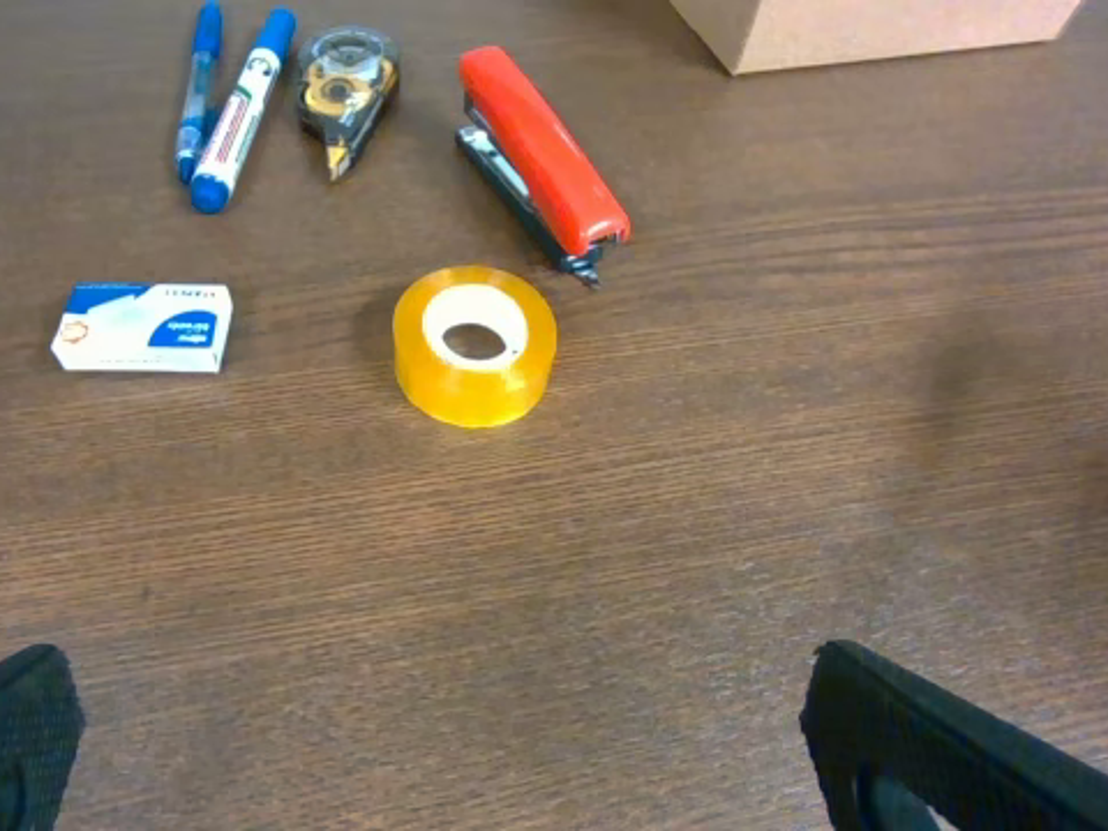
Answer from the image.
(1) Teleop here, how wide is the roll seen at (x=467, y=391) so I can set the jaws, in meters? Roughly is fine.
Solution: approx. 0.05 m
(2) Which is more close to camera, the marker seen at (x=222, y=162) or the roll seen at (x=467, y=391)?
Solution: the roll
